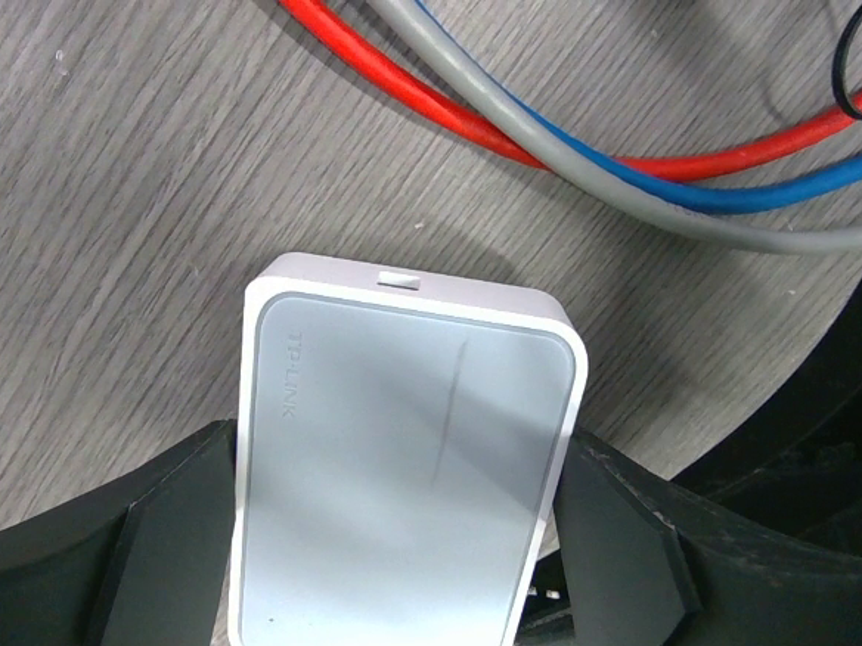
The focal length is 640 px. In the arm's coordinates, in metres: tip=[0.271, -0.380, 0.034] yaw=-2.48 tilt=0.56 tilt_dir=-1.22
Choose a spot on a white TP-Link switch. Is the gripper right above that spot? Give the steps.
White TP-Link switch: at (403, 472)
Where the gripper would land: (389, 433)
Error right in the picture ≈ 0.000 m
Error up in the picture ≈ -0.003 m
Picture right, in the arm's axes = (cos(yaw), sin(yaw)) = (cos(-2.48), sin(-2.48)) = (-0.789, -0.614)
Picture up, in the arm's axes = (-sin(yaw), cos(yaw)) = (0.614, -0.789)
Move = error right × picture right + error up × picture up = 0.000 × (-0.789, -0.614) + (-0.003) × (0.614, -0.789) = (-0.002, 0.002) m
Target = tip + move = (0.271, -0.380) + (-0.002, 0.002) = (0.269, -0.378) m
Distance to move = √((-0.002)² + 0.002²) = 0.003 m
Lined up (within 0.02 m)? 0.003 < 0.02, so yes
